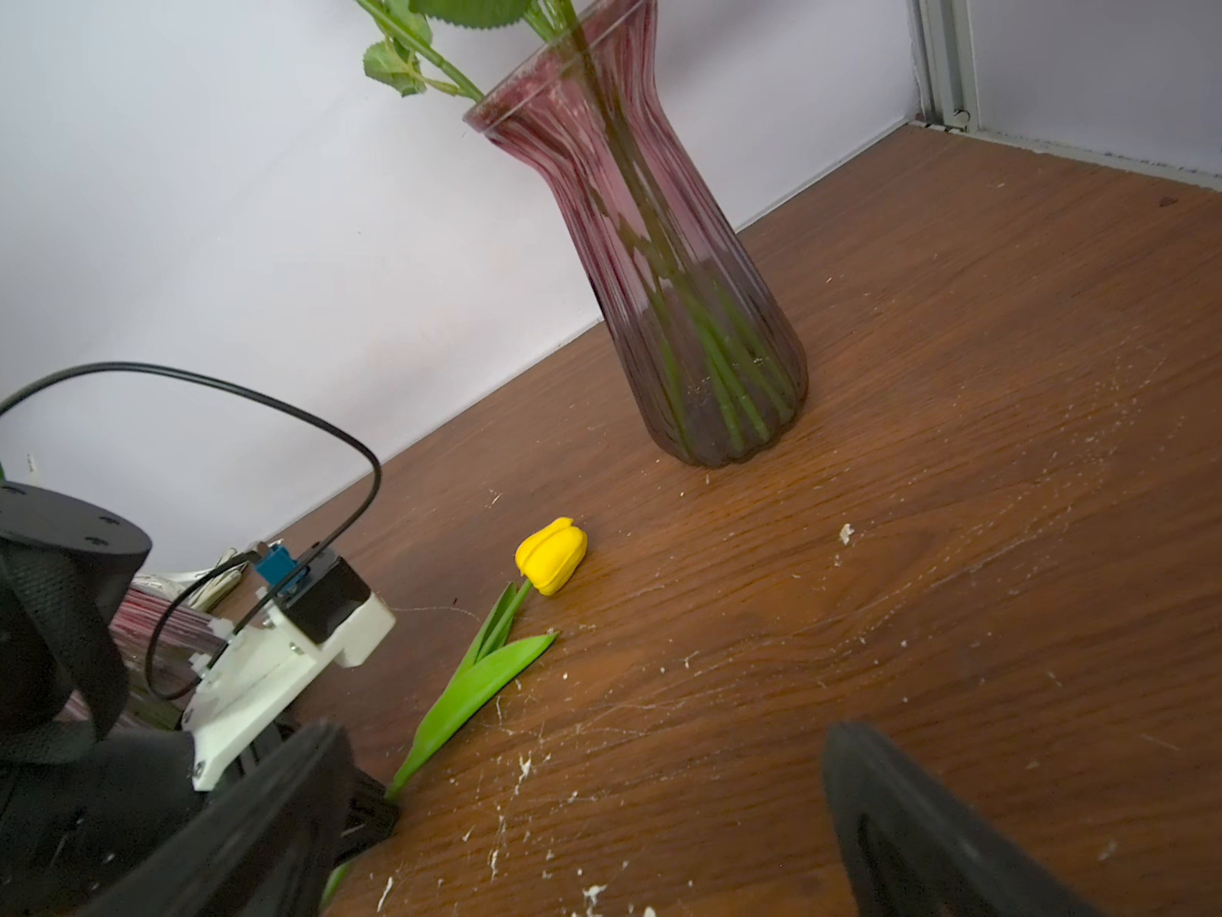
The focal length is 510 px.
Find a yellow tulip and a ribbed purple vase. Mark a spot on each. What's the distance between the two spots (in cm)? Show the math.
Yellow tulip: pixel (552, 555), depth ≈ 32.0 cm
Ribbed purple vase: pixel (672, 278), depth ≈ 25.2 cm
Difference across the image ≈ 15.1 cm
Depth difference = 32.0 - 25.2 = 6.8 cm
Straight-line distance = sqrt(difference across the image^2 + depth difference^2) = sqrt(15.1^2 + 6.8^2) = 16.6 cm
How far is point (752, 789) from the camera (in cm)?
19.6
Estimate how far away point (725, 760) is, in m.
0.21
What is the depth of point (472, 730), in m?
0.29
